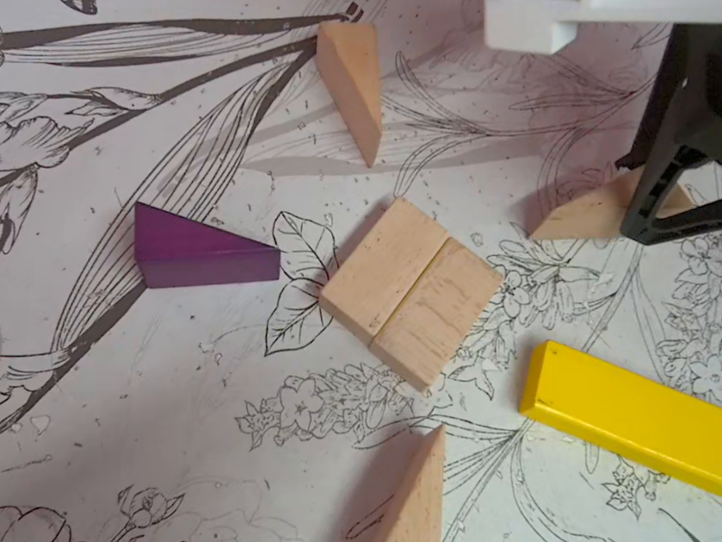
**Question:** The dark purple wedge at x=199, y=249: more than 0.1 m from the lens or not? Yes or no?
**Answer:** yes

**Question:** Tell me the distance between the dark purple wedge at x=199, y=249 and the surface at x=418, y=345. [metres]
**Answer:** 0.097 m

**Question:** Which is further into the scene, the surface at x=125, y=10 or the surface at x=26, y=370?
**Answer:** the surface at x=125, y=10

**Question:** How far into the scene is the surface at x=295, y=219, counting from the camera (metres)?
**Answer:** 0.274 m

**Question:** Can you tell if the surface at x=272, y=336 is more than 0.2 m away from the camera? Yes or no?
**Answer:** yes

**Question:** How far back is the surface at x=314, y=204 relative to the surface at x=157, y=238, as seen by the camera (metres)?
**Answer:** 0.050 m

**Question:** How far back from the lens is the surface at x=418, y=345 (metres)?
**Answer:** 0.243 m

